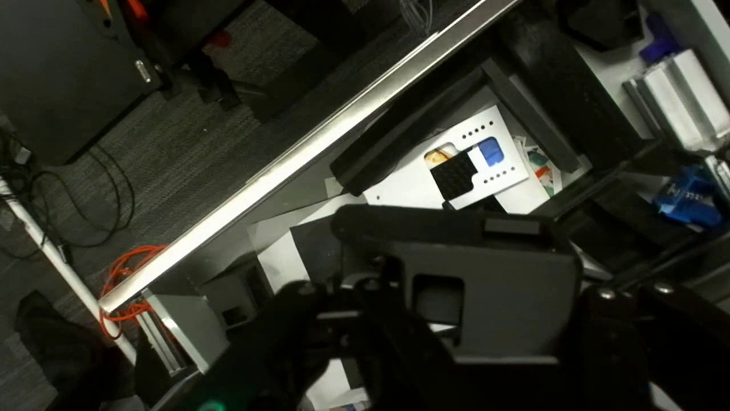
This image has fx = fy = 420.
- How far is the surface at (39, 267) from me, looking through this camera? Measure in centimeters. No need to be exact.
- 135 centimeters.
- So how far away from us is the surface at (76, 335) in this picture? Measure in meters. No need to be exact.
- Somewhere near 1.32 meters.
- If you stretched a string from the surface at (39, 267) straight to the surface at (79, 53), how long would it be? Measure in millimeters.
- About 1286 millimeters, straight-line.
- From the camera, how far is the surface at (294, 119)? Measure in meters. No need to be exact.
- That's 1.10 meters.
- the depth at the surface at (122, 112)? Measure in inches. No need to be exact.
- Depth: 16 inches.
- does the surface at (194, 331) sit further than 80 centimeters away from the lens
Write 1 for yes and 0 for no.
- 0
